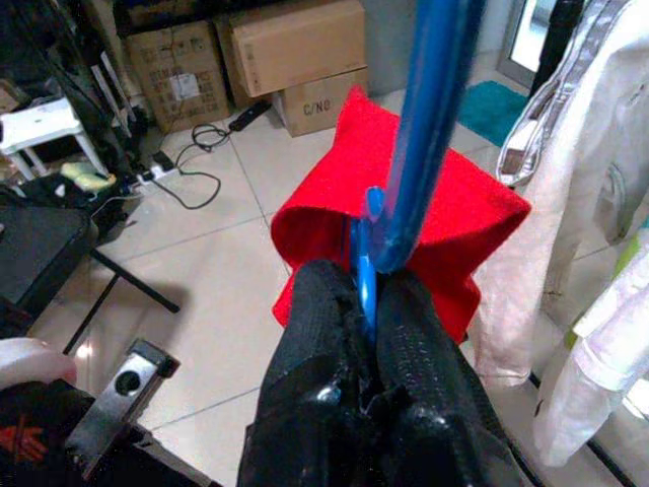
**depth from camera for the surface at 37,280
Answer in cm.**
It's roughly 75.5cm from the lens.

**Which has the larger depth value, the surface at 596,60 or the surface at 356,342?**
The surface at 596,60 is the farther one.

**Pick the nearer of the surface at 381,155 and the surface at 643,317.**
Looks like the surface at 381,155.

**Estimate depth: the surface at 128,414. Answer in cm.**
I'd estimate 14.6cm.

**What's the range from the camera to the surface at 616,66? Answer in cm.**
The camera is 30.9cm from the surface at 616,66.

